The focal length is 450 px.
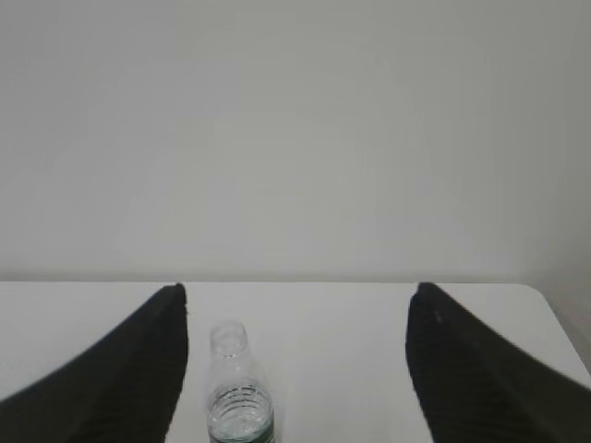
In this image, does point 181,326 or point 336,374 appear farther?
point 336,374

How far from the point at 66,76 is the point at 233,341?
40.4cm

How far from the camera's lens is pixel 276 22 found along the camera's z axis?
51.1 centimetres

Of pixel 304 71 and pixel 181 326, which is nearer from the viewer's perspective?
pixel 181 326

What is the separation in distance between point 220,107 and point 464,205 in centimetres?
35.6

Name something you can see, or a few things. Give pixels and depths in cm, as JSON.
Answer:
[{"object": "bottle", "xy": [235, 398], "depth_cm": 38.4}]

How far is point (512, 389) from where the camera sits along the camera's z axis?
71mm

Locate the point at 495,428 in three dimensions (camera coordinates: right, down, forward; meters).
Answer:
(0.031, 0.035, 0.072)

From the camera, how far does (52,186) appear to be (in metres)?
0.643

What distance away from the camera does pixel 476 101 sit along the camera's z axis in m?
0.552

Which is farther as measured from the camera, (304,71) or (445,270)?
(445,270)

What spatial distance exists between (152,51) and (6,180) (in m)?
0.299

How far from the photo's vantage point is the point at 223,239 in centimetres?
68.0

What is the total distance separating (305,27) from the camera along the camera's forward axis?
512mm

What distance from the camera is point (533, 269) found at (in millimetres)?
682

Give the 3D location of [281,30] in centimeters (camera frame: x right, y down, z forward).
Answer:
(-1.8, -19.7, 51.6)

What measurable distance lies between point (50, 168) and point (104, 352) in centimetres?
62.5

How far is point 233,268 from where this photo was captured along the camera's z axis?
709 mm
